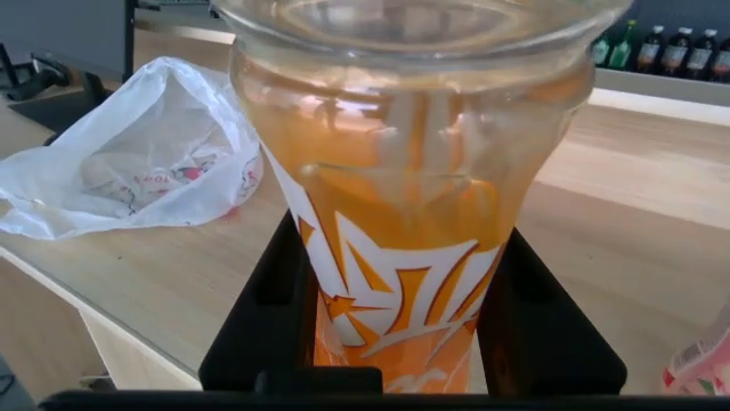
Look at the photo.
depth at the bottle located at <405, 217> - 69 millimeters
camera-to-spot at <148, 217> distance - 432 millimeters
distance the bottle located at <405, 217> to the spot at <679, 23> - 2161 millimeters
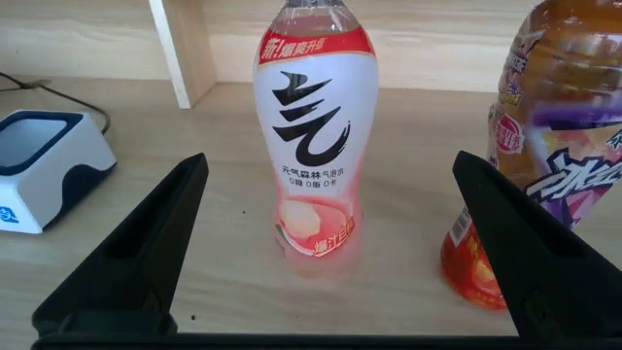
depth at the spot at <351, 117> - 146 millimeters
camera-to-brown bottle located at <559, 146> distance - 135 millimeters
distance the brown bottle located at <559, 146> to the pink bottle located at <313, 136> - 106 millimeters
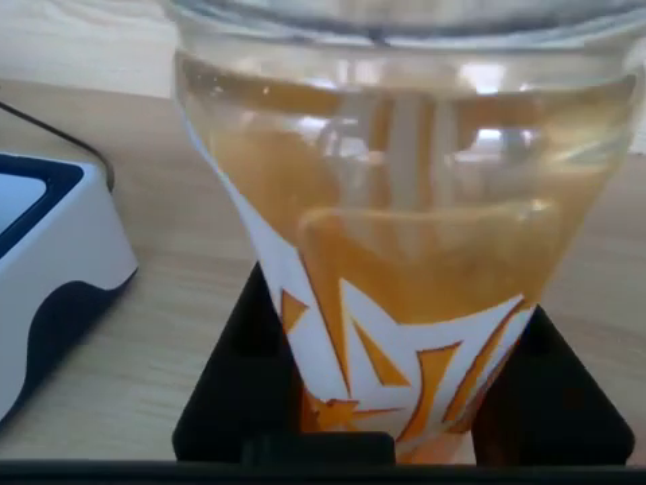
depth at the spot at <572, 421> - 66 millimeters
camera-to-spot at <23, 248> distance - 173 millimeters
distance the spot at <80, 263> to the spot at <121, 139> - 206 millimeters
